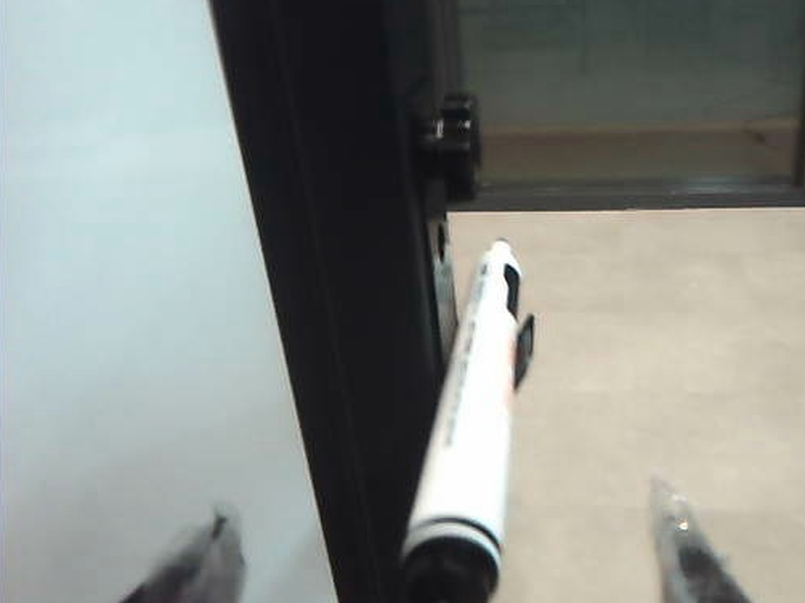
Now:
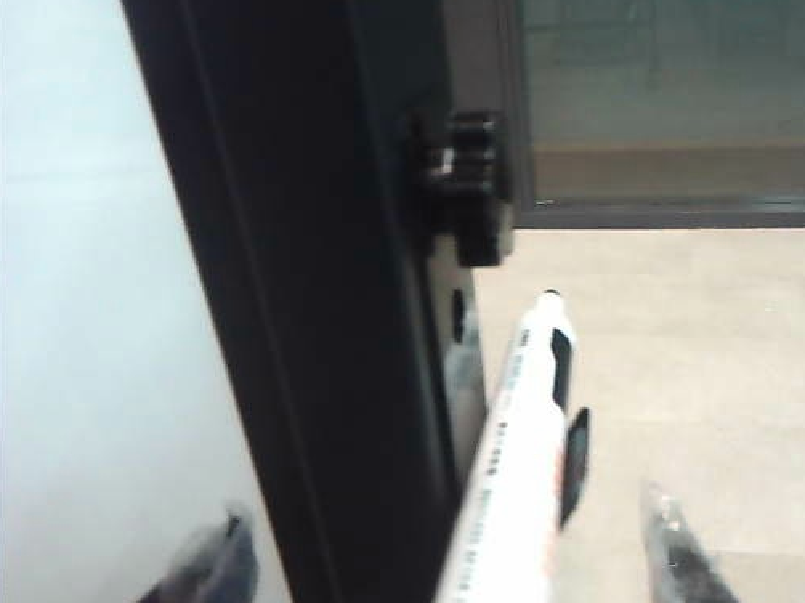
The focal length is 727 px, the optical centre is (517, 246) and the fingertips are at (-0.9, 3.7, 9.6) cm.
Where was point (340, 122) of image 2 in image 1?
[373, 101]
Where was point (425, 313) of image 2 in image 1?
[424, 237]
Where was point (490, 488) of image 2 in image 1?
[467, 359]
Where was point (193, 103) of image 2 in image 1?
[267, 86]
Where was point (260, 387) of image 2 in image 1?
[303, 297]
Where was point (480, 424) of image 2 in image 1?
[455, 328]
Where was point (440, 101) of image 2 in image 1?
[430, 87]
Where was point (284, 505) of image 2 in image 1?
[312, 405]
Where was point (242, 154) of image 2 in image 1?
[306, 123]
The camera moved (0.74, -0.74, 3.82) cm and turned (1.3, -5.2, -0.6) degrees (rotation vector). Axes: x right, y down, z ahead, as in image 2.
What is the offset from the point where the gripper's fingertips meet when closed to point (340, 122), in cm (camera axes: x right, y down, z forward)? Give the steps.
In image 1: (373, 101)
Lens distortion: small
Without the rotation = (373, 101) rotated by (-1.3, 5.2, 0.6) degrees = (442, 119)
Parallax in x = 442 - 340 = 102 px
Pixels from centre = 442 - 517 = -75 px
Depth = (focal length * move right - pixels from centre * move ahead) / parallax = (727 * 0.74 - (-75) * 3.82) / 102 = (537.98 - (-286.5)) / 102 = 824.48 / 102 = 8.1 cm
Right of the camera = (x - centre x) * depth / focal length = (340 - 517) * 8.1 / 727 = -2.0 cm
Down from the camera = (y - centre y) * depth / focal length = (122 - 246) * 8.1 / 727 = -1.4 cm
From the fingertips = (right, down, depth) - fingertips = (-2.0, -1.4, 8.1) - (-0.9, 3.7, 9.6) = (-1.1, -5.1, -1.5) cm
Would closing now pinch that exact spot? no
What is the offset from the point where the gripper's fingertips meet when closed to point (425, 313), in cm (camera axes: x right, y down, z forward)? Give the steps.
In image 1: (424, 237)
Lens distortion: small
Without the rotation = (424, 237) rotated by (-1.3, 5.2, 0.6) degrees = (490, 253)
Parallax in x = 490 - 425 = 65 px
Pixels from centre = 490 - 517 = -27 px
Depth = (focal length * move right - pixels from centre * move ahead) / parallax = (727 * 0.74 - (-27) * 3.82) / 65 = (537.98 - (-103.14)) / 65 = 641.12 / 65 = 9.9 cm
Right of the camera = (x - centre x) * depth / focal length = (425 - 517) * 9.9 / 727 = -1.3 cm
Down from the camera = (y - centre y) * depth / focal length = (313 - 246) * 9.9 / 727 = 0.9 cm
From the fingertips = (right, down, depth) - fingertips = (-1.3, 0.9, 9.9) - (-0.9, 3.7, 9.6) = (-0.4, -2.8, 0.3) cm
Would closing now pinch that exact spot? no
